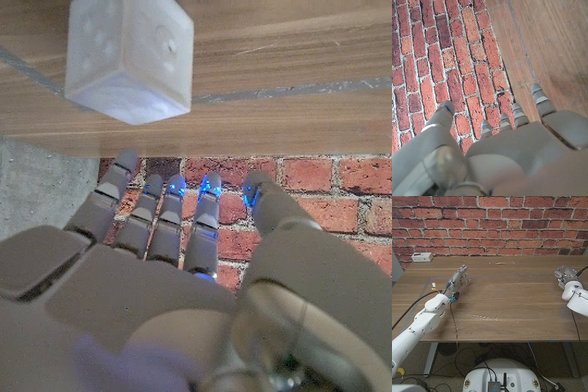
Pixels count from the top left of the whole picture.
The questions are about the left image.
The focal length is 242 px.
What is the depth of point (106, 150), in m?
0.496
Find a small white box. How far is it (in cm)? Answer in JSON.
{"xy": [129, 57], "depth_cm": 11.2}
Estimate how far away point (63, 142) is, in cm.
44.5
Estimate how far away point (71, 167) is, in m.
0.581
